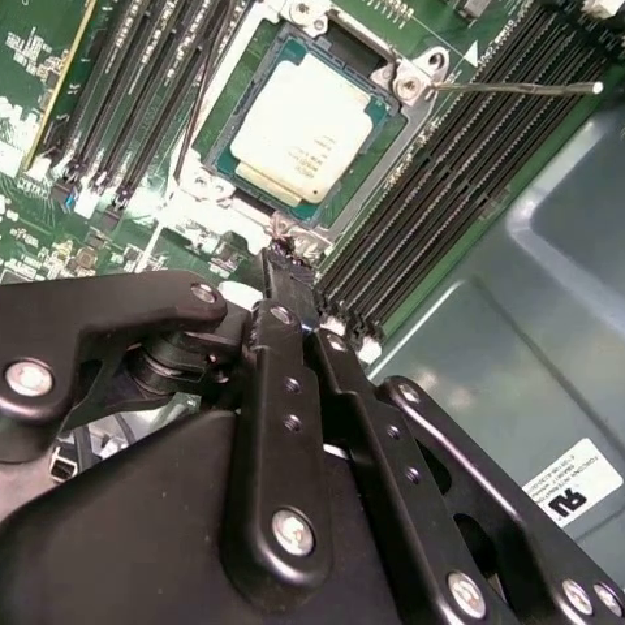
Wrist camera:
the depth at the cpu? A rough figure will do.
188mm
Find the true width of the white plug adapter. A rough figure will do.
Not in the image
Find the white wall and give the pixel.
No white wall in this image
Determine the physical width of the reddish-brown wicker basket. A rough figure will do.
Not visible
